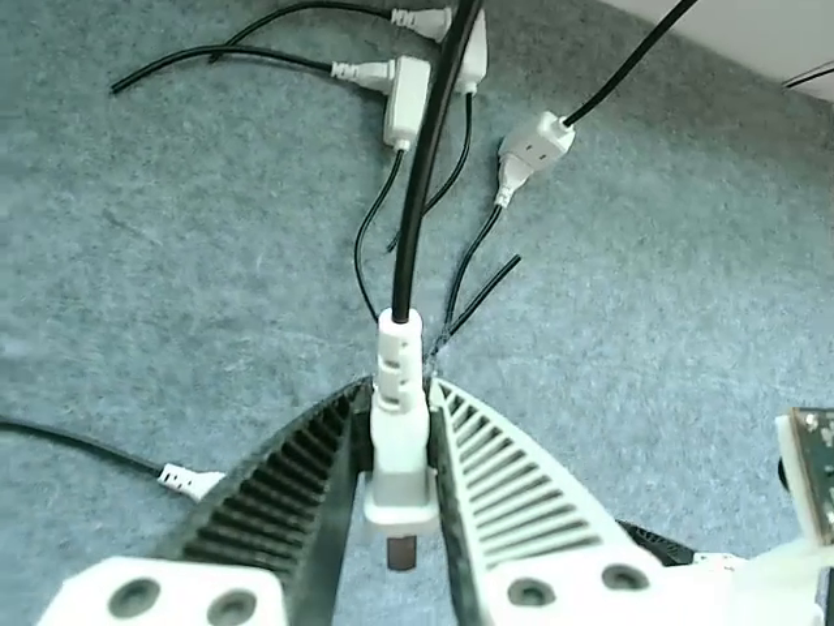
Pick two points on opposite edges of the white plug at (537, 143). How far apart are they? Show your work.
Physical size ~ 5.4 cm
Opposite edges: (499, 177), (562, 121)
Size in pixels = sqrt((562 - 499)**2 + (177 - 121)**2) = 84 px
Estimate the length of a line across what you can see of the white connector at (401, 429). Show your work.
Physical size ~ 4.5 cm
Opposite edges: (401, 325), (401, 536)
Size in pixels = 536 - 325 = 211 px
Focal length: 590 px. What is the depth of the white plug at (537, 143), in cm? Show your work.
Depth = focal length * physical size / size in pixels = 590 * 5.4 / 84 = 37.9 cm
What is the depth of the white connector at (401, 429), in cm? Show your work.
Depth = focal length * physical size / size in pixels = 590 * 4.5 / 211 = 12.6 cm
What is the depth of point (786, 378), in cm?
53.4
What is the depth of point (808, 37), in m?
0.52
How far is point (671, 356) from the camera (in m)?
0.47
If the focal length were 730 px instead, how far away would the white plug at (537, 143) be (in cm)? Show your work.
Depth = focal length * physical size / size in pixels = 730 * 5.4 / 84 = 46.9 cm
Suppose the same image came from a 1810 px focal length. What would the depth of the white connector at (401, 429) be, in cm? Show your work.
Depth = focal length * physical size / size in pixels = 1810 * 4.5 / 211 = 38.6 cm
